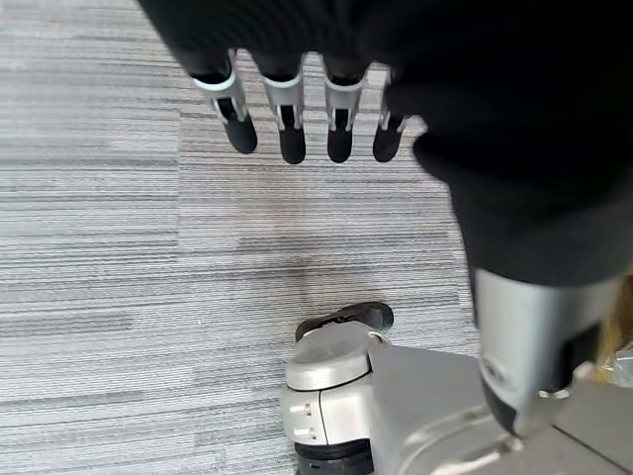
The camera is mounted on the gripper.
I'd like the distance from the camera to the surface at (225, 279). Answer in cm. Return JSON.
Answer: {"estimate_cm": 55.3}
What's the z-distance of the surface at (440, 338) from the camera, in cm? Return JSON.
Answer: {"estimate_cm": 60.1}
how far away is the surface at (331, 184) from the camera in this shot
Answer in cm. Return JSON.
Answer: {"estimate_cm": 61.3}
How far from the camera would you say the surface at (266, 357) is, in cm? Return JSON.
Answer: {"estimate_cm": 54.3}
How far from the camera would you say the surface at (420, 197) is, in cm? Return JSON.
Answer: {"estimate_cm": 64.1}
